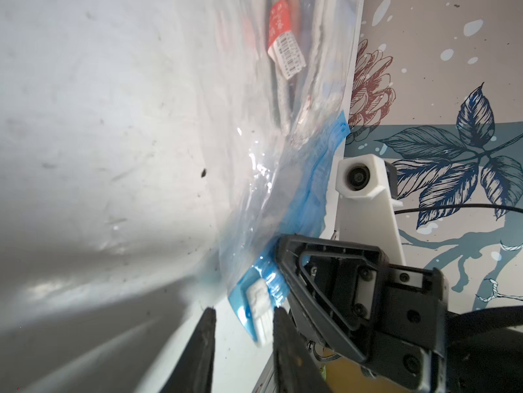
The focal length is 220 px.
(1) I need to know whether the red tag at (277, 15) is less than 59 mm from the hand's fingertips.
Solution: No
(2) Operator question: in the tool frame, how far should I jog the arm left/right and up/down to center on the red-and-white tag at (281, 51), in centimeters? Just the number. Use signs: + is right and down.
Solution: (+2.3, -9.9)
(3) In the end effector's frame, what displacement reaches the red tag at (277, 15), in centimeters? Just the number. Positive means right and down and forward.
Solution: (+1.9, -11.5, +9.1)
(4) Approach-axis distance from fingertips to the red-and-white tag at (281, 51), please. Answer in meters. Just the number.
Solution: 0.094
